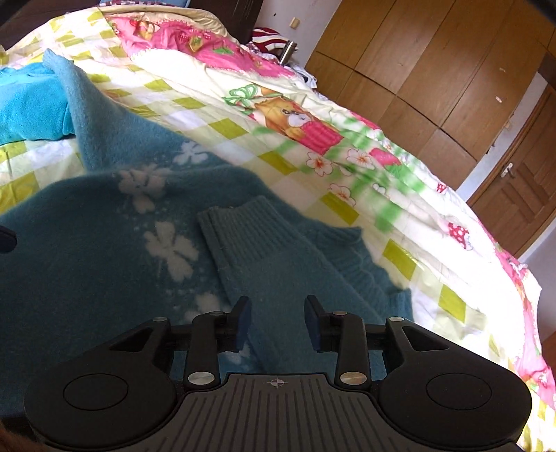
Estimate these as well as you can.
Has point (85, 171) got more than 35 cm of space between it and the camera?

No

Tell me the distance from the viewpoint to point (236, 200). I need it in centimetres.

25 cm

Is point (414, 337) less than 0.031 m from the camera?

No

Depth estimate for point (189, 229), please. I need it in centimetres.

21 cm

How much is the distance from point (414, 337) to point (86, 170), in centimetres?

28 cm

